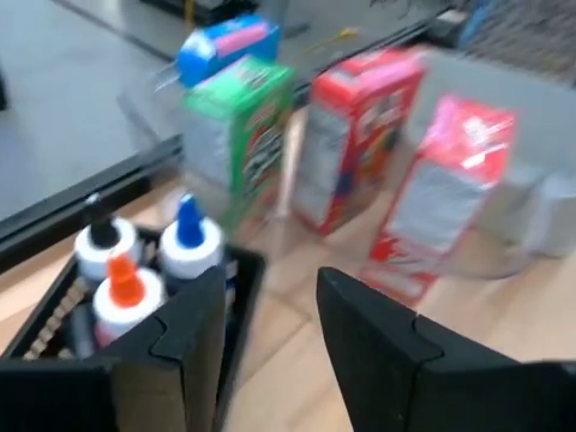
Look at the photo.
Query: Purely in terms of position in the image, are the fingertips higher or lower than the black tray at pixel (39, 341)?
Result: higher
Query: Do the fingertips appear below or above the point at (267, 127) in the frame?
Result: below
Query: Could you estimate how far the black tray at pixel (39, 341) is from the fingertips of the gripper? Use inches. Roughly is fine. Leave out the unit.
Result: 6
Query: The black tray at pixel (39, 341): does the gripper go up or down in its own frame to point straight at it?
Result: down
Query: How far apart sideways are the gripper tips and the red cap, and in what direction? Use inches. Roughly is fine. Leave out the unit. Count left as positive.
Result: 2
